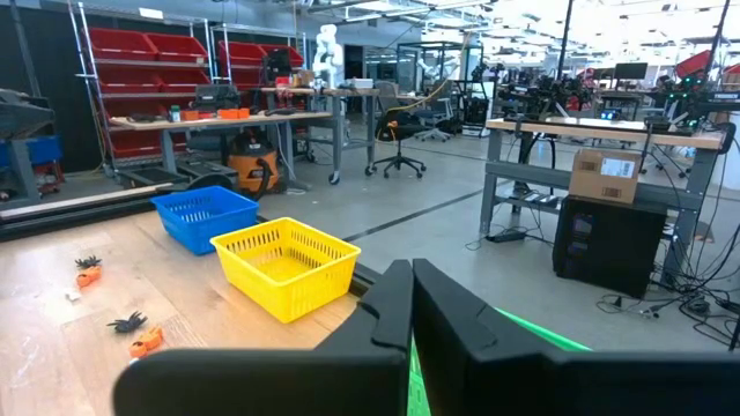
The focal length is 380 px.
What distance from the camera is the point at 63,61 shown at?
115.90 inches

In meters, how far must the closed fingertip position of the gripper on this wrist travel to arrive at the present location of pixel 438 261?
2.021

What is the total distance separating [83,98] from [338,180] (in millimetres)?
2215

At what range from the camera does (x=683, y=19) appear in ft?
12.584

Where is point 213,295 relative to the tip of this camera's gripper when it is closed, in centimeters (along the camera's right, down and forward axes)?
(-23.5, 10.1, 41.5)

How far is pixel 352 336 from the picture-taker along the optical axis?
0.062 m

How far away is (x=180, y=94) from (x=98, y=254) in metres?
3.130

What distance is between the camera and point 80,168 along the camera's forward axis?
10.395 feet

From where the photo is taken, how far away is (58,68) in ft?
9.621

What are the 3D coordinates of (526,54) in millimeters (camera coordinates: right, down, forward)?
(1912, -1935, 4663)

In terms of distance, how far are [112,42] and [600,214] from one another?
3.772 m

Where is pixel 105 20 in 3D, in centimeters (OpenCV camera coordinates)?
(-224.4, -159.1, 311.9)

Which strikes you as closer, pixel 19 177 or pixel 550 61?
pixel 19 177

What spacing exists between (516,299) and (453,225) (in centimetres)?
79.4

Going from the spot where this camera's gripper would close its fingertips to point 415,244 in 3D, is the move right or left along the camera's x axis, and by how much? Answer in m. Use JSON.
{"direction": "right", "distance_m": 0.240}

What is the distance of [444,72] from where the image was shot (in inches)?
181.96

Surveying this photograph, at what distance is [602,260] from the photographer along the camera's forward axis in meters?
2.030

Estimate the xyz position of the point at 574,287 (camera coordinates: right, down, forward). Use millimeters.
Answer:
(1019, 393, 1899)

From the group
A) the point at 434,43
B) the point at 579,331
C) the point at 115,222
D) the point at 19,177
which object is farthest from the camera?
the point at 434,43

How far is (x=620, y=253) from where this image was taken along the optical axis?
6.465ft

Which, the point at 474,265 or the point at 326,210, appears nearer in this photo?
the point at 474,265

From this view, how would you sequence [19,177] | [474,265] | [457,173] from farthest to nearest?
[457,173], [19,177], [474,265]

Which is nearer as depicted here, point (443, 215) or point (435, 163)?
point (443, 215)

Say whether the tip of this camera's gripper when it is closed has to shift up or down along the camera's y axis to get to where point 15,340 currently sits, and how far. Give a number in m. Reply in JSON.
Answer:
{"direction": "down", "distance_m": 0.131}

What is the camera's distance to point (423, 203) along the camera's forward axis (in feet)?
9.209

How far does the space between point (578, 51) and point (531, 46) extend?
54.5 cm

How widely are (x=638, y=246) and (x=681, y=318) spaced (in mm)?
380
